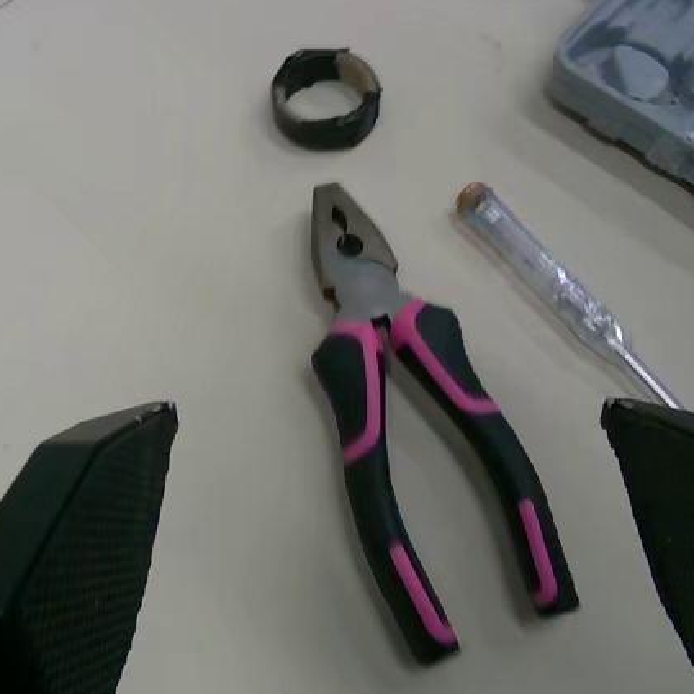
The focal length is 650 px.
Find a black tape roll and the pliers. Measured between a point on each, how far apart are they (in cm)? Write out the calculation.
Black tape roll: at (313, 66), depth: about 25.5 cm
Pliers: at (352, 257), depth: about 21.4 cm
Difference across the image: about 8.5 cm
Depth difference = 25.5 - 21.4 = 4.1 cm
Total distance = sqrt(difference across the image^2 + depth difference^2) = sqrt(8.5^2 + 4.1^2) = 9.4 cm
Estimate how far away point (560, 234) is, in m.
0.230
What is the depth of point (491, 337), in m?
0.213
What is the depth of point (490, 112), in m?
0.253
